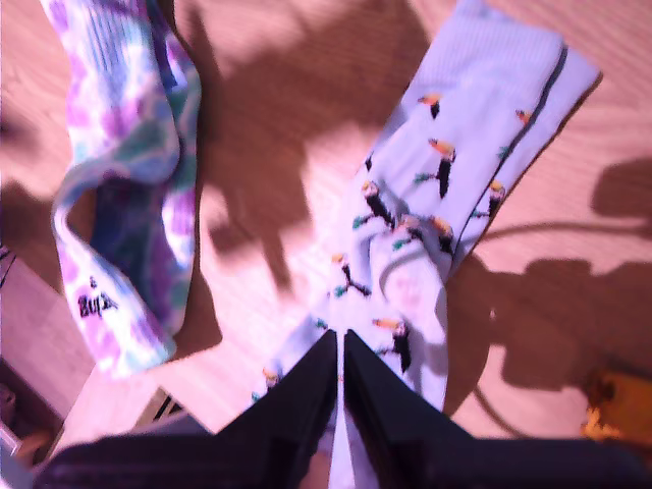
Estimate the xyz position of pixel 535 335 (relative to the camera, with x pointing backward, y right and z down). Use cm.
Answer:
(-23.9, 10.4, 4.6)

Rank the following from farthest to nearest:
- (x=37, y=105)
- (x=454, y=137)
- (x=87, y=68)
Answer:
(x=37, y=105) → (x=87, y=68) → (x=454, y=137)

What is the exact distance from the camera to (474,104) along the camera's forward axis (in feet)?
0.715

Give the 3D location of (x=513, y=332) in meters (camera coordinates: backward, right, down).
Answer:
(-0.242, 0.095, 0.045)

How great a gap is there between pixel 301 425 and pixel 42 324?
5.089ft

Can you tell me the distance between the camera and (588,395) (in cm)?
23.1

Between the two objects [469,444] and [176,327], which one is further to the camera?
[176,327]

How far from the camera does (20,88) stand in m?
0.340

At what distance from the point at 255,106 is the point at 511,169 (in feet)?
0.512

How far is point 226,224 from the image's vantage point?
0.291 meters

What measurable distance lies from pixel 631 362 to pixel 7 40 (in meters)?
0.460

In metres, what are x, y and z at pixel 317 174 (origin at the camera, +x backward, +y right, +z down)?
(-0.274, -0.009, -0.043)

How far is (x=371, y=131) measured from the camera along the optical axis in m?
0.265

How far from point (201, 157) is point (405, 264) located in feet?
0.534

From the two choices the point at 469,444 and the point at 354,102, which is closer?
the point at 469,444

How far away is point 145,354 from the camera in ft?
0.847

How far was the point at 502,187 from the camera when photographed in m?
0.235

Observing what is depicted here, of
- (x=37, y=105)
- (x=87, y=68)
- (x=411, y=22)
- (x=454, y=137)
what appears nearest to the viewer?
(x=454, y=137)

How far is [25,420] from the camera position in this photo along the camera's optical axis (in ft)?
4.520

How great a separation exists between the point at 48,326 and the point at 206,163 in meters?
1.331

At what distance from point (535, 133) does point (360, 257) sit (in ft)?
0.345

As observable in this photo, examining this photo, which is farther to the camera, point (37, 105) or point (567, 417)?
point (37, 105)

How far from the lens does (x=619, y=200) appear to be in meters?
0.228
